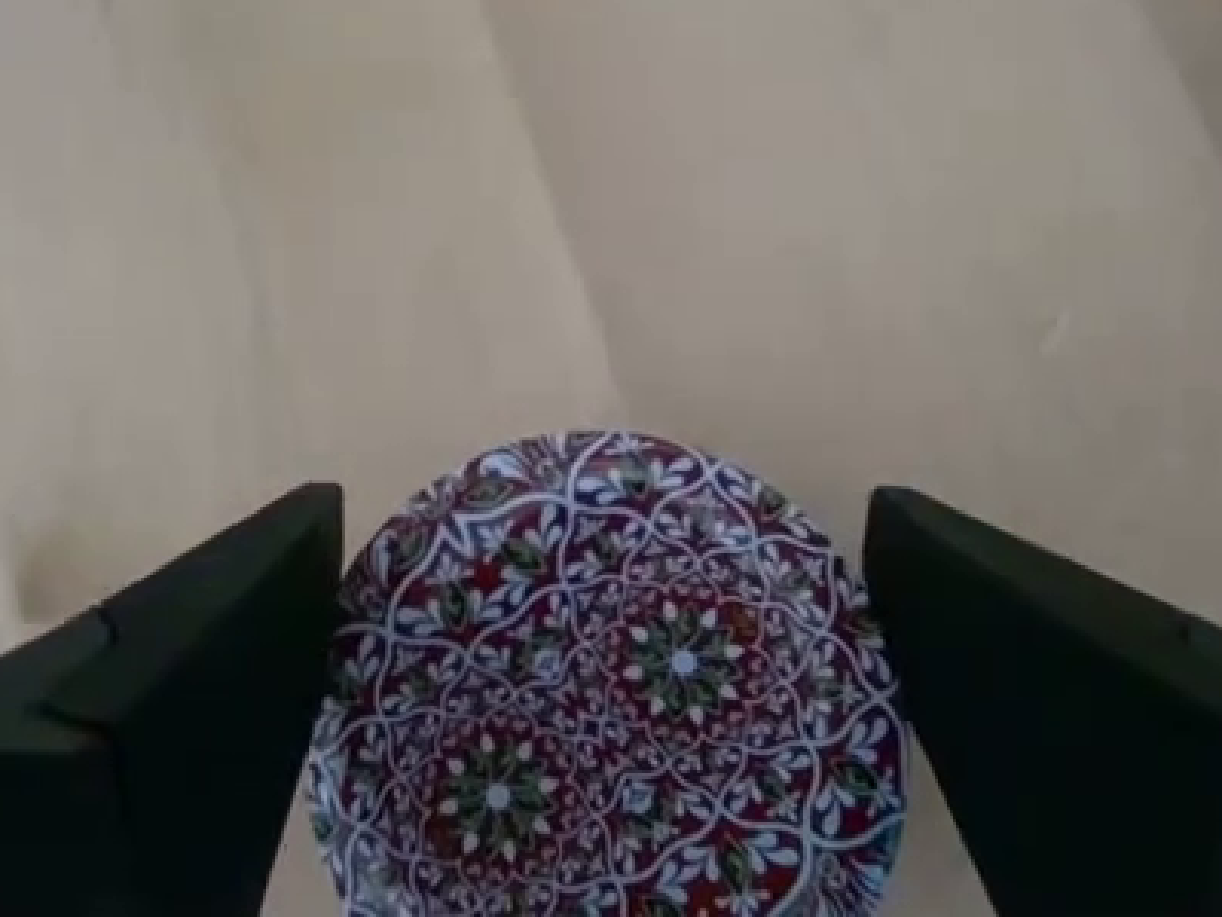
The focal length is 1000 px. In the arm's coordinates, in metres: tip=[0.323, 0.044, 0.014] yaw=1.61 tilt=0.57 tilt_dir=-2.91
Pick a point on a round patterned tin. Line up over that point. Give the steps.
Round patterned tin: pixel (606, 744)
Going straight down, the gripper lands at: (619, 530)
Gap right in the image ≈ -0.002 m
Gap up in the image ≈ -0.021 m
Image right, in the arm's axes = (cos(yaw), sin(yaw)) = (cos(1.61), sin(1.61)) = (-0.039, 0.999)
Image up, in the arm's axes = (-sin(yaw), cos(yaw)) = (-0.999, -0.039)
Move = gap right * image right + gap up * image up = -0.002 * (-0.039, 0.999) + (-0.021) * (-0.999, -0.039) = (0.021, -0.001) m
New position = tip + move = (0.323, 0.044) + (0.021, -0.001) = (0.344, 0.043) m
Length of the move = sqrt(0.021^2 + (-0.001)^2) = 0.021 m
Lined up before the move (within 0.02 m)? 0.021 >= 0.02, so no
